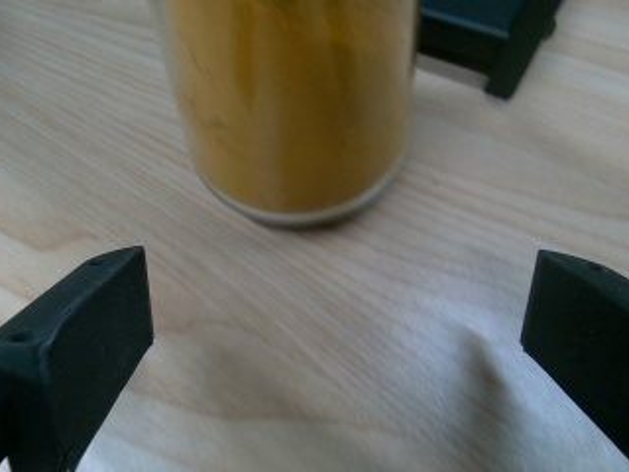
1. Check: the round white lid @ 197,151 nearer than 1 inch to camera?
I can't see the round white lid here.
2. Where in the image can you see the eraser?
I don't see the eraser anywhere in the frame.
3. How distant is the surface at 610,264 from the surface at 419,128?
2.6 inches
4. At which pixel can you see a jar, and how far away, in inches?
295,101, 3.5 inches
